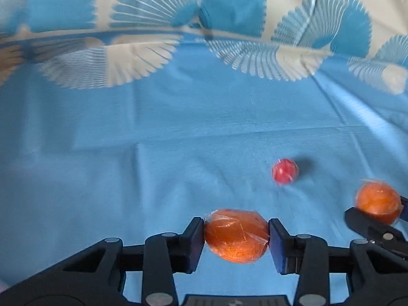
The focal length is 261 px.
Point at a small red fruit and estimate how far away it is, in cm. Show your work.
Location: (284, 171)
Edges: (275, 181), (295, 162)
Size in the image = sqrt((295 - 275)^2 + (181 - 162)^2) = 28 px
True size ≈ 3.2 cm
Depth = focal length * true size / size in the image = 261 * 3.2 / 28 = 29.8 cm
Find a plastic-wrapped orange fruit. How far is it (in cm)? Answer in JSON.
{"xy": [236, 239], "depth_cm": 13.1}
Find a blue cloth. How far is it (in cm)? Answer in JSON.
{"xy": [140, 172], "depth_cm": 26.9}
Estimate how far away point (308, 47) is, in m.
0.496
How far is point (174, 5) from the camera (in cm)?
35.9
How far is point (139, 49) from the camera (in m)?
0.375
